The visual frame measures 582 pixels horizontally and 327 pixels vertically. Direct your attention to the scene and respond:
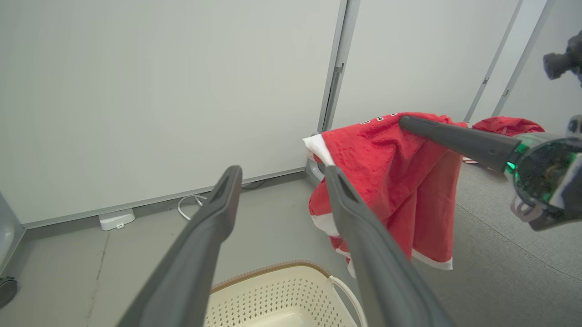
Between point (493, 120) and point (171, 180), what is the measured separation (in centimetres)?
86.2

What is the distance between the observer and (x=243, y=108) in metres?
0.70

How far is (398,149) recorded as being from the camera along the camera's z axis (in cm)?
18.9

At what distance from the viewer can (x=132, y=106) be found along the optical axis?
55.6 centimetres

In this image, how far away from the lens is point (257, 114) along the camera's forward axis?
2.410 feet

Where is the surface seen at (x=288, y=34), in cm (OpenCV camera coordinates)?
(-0.9, -36.8, 65.6)

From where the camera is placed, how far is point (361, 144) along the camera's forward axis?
0.20 metres

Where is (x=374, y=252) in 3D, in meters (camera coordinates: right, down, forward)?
(0.023, 0.026, 0.061)

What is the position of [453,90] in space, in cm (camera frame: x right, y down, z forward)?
(87.8, -36.5, 117.0)

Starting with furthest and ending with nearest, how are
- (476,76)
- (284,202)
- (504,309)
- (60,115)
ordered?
1. (476,76)
2. (284,202)
3. (60,115)
4. (504,309)

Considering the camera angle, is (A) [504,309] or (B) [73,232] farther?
(B) [73,232]

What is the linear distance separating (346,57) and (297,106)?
9.73 inches

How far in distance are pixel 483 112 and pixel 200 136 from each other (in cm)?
162.3

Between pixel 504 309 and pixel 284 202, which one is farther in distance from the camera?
pixel 284 202

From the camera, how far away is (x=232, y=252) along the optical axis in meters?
0.65

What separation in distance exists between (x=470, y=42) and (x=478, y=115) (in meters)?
0.54

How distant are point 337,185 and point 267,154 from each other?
758mm

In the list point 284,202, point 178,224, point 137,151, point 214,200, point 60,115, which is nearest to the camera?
point 214,200

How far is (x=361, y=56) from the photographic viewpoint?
812mm

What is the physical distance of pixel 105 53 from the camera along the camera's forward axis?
1.577 feet

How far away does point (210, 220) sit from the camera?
0.07 metres

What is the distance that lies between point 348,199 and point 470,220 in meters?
0.43

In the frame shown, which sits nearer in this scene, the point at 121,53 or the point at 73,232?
the point at 121,53
